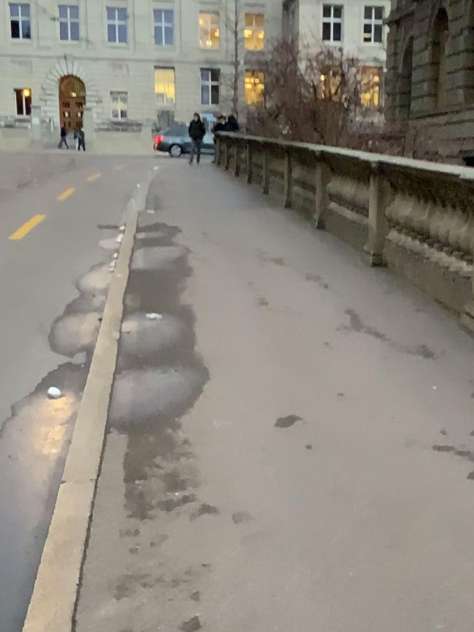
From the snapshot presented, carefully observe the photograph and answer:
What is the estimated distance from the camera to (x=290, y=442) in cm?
422

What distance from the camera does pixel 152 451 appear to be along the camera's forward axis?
13.7ft

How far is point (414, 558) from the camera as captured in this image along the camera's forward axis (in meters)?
3.09

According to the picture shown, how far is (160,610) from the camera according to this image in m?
2.83

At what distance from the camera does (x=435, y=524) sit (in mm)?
3343

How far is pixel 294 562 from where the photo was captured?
3.10 metres

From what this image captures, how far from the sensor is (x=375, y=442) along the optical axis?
4.18 meters
